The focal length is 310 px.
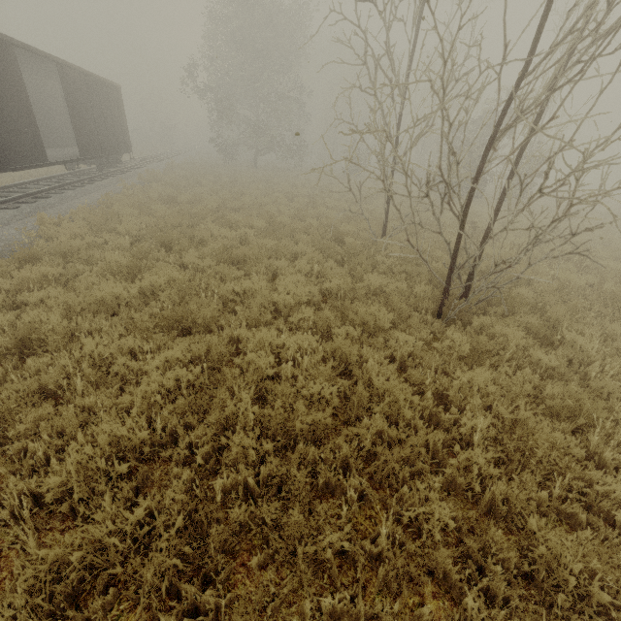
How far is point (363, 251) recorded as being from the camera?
30.1 feet

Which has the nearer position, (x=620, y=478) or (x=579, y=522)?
(x=579, y=522)

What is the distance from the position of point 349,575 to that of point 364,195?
18453mm

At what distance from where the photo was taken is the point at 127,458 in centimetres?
301

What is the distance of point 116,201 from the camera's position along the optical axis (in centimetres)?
1259

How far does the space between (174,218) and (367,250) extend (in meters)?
6.79

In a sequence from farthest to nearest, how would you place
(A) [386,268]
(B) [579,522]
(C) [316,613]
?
1. (A) [386,268]
2. (B) [579,522]
3. (C) [316,613]

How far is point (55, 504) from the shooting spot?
280 centimetres

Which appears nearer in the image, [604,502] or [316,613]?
[316,613]

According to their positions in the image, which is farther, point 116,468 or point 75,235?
point 75,235

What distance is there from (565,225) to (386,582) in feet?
58.3

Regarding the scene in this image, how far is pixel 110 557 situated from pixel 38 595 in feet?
1.44

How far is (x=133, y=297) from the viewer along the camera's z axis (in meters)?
6.19

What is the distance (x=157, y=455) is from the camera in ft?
11.5

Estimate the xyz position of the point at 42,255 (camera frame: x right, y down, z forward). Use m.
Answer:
(-6.33, -1.29, 7.32)

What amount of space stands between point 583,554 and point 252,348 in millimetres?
4039

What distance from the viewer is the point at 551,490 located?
3.16 metres

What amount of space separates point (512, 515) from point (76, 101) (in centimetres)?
1966

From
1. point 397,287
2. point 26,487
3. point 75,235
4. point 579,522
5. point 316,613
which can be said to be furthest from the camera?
point 75,235

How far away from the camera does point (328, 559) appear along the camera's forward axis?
2.54 meters

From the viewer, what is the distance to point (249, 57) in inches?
958
